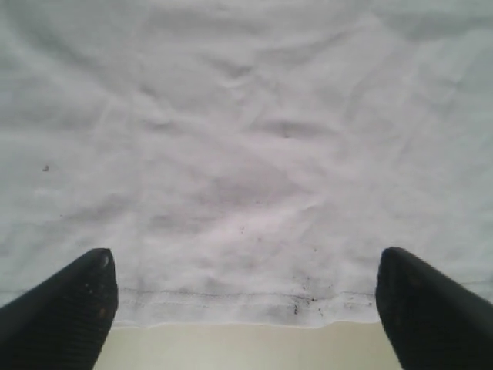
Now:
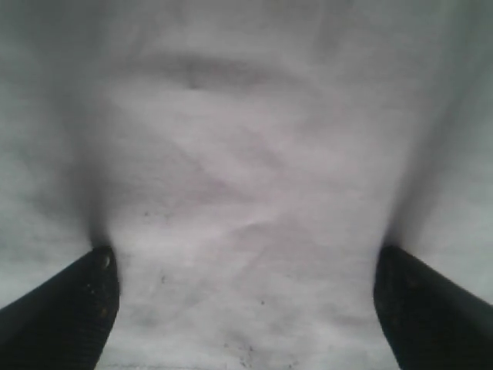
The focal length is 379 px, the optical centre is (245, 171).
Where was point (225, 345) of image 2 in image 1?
[294, 277]
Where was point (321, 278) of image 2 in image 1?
[348, 234]
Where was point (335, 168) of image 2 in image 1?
[357, 173]
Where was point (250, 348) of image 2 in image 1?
[308, 278]
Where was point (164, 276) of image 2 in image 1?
[265, 236]
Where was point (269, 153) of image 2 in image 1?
[326, 166]
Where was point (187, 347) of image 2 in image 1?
[273, 279]
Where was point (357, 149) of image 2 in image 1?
[368, 164]
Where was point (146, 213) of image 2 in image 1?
[259, 201]
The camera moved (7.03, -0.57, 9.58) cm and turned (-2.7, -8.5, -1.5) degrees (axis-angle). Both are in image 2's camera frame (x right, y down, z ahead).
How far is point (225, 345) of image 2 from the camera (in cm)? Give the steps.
Same point in image 1: (294, 277)
Lens distortion: small
Without the rotation = (294, 277) rotated by (2.7, 8.5, 1.5) degrees = (349, 263)
Shift in x = 349 - 225 = 124 px
Pixels from centre = 349 - 245 = 104 px
Depth = (focal length * move right - pixels from centre * move ahead) / shift = (379 * 7.03 - 104 * 9.58) / 124 = (2664.37 - 996.32) / 124 = 1668.05 / 124 = 13.5 cm
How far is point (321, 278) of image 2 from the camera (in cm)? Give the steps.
Same point in image 1: (348, 234)
Lens distortion: small
Without the rotation = (348, 234) rotated by (2.7, 8.5, 1.5) degrees = (409, 222)
Shift in x = 409 - 321 = 88 px
Pixels from centre = 409 - 245 = 164 px
Depth = (focal length * move right - pixels from centre * move ahead) / shift = (379 * 7.03 - 164 * 9.58) / 88 = (2664.37 - 1571.12) / 88 = 1093.25 / 88 = 12.4 cm
